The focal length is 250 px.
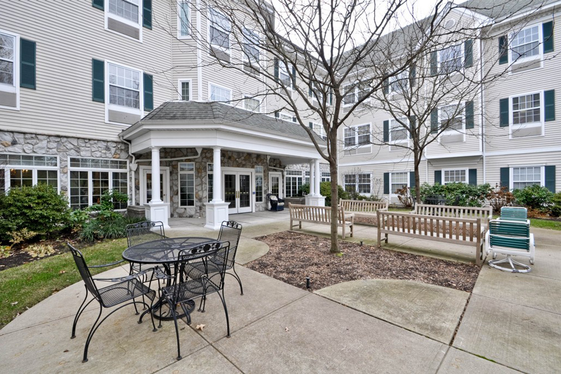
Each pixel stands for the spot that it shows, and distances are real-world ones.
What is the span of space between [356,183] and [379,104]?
5.73 m

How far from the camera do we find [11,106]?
26.1 feet

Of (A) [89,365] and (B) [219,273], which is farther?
(B) [219,273]

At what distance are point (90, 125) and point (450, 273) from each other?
11.9 meters

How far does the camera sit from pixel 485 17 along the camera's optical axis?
43.8ft

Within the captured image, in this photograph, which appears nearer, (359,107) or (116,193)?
(116,193)

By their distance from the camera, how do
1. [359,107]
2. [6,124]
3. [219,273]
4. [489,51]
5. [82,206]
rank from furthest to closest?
1. [359,107]
2. [489,51]
3. [82,206]
4. [6,124]
5. [219,273]

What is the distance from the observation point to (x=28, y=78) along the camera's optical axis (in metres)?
8.20

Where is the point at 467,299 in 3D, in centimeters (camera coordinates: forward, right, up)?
(345, 254, -153)

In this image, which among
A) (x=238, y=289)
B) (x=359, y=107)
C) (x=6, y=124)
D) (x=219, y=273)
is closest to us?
(x=219, y=273)

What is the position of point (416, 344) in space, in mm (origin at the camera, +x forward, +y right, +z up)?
(2506, 1337, -1555)

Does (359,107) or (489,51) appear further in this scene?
(359,107)

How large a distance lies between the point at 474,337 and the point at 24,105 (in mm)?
12415

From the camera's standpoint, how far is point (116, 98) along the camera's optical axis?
10008mm

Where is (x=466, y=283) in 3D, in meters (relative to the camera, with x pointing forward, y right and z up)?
(4.03, 2.95, -1.53)

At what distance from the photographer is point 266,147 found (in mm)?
10500

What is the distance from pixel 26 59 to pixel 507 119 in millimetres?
20592

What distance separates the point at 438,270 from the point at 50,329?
5.73m

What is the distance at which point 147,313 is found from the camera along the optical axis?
3201mm

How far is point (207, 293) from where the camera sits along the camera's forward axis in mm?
2734

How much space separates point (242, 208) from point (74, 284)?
29.0 ft

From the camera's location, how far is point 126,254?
122 inches

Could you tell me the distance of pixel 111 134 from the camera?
32.7 ft
